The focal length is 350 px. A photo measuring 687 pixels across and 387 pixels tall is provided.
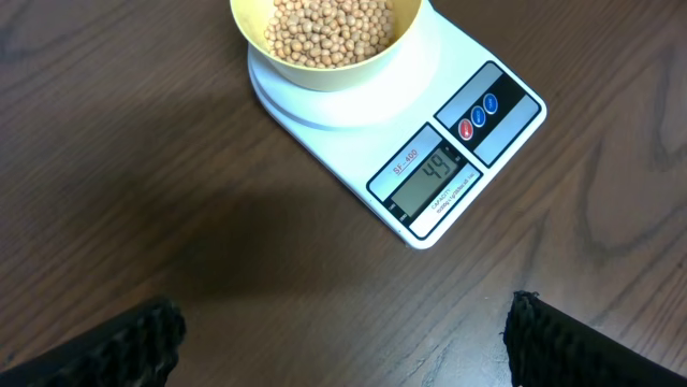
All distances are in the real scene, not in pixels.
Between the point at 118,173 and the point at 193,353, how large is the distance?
0.14m

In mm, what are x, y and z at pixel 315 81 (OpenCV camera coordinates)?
(-20, -69, 213)

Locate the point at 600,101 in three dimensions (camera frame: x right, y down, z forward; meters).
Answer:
(0.207, -0.076, 0.283)

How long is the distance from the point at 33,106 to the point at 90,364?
315 mm

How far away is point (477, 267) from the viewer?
0.25m

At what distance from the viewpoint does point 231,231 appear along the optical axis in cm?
25.1

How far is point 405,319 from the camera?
0.774 feet

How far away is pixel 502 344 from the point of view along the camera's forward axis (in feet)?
0.76

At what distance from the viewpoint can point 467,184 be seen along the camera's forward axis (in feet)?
0.81

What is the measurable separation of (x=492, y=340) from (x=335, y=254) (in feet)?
0.40

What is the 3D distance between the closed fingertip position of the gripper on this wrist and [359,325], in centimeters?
15.0

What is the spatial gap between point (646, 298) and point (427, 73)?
222 mm

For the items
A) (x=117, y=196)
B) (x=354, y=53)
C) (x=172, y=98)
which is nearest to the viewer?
(x=354, y=53)

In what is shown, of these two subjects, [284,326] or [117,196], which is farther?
[117,196]

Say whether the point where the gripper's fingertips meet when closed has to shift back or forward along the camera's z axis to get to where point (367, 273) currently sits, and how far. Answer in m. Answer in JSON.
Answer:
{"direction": "forward", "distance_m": 0.149}

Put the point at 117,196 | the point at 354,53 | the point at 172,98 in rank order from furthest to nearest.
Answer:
the point at 172,98
the point at 117,196
the point at 354,53

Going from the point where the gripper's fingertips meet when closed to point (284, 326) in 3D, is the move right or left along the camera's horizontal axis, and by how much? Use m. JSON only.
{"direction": "left", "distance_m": 0.041}

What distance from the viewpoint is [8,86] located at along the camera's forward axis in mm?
286

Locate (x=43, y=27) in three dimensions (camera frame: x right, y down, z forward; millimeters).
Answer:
(-267, -146, 303)

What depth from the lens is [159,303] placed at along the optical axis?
90mm

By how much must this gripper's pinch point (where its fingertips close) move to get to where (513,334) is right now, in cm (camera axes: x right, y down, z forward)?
(4.8, 0.6, 0.3)

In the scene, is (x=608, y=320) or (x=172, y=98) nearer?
(x=608, y=320)

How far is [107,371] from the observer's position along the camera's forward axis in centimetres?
7.1

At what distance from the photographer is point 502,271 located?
245 mm

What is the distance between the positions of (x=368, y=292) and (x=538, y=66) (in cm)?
23.4

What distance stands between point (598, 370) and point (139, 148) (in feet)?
0.99

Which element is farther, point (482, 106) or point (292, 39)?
point (482, 106)
